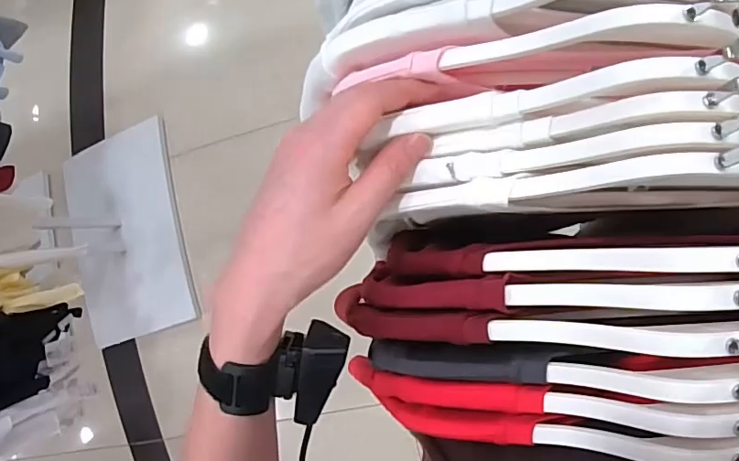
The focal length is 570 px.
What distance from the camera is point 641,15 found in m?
0.24

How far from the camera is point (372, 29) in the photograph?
0.35 metres

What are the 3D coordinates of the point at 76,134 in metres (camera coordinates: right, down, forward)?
(-0.935, -0.330, 1.584)

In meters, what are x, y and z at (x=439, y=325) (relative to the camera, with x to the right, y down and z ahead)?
(0.043, 0.058, 0.338)

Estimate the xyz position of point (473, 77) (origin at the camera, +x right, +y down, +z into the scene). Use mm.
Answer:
(64, -103, 361)

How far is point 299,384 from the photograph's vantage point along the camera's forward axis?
1.186ft

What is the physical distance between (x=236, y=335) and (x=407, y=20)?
0.21 metres

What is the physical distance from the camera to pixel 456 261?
349mm

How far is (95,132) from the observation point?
1546 millimetres

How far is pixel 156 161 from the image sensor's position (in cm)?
148.7

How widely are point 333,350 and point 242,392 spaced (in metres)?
0.07

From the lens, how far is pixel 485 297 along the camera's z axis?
1.049ft

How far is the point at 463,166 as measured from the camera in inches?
13.05

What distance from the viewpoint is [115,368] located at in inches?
62.61
